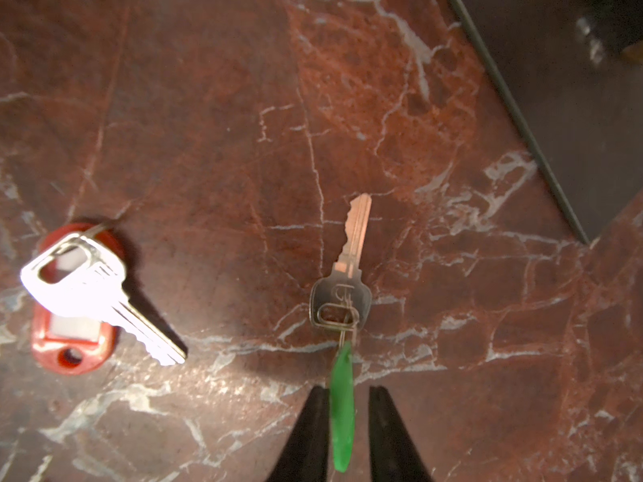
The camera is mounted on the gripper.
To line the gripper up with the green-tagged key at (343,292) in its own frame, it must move 21 mm up.
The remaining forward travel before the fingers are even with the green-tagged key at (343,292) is 29 mm.
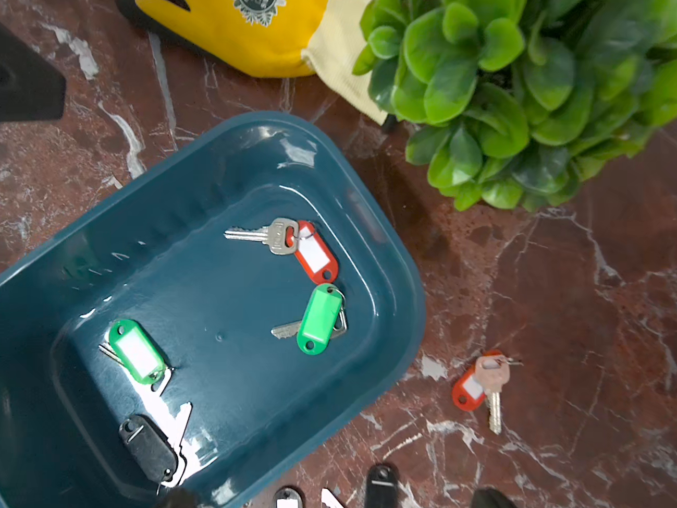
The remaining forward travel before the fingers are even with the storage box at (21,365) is 119 mm.
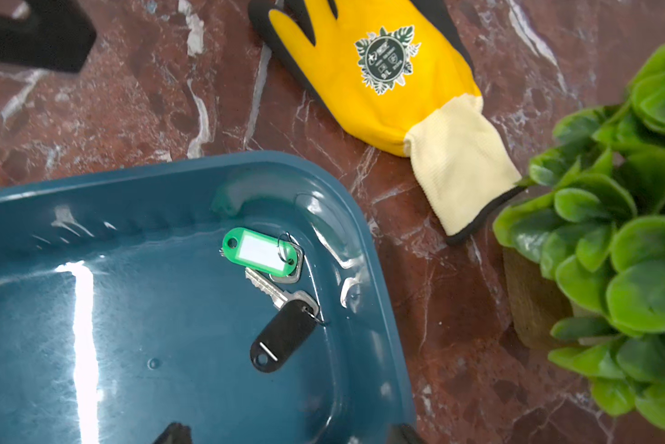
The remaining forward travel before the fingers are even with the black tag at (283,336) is 90 mm.
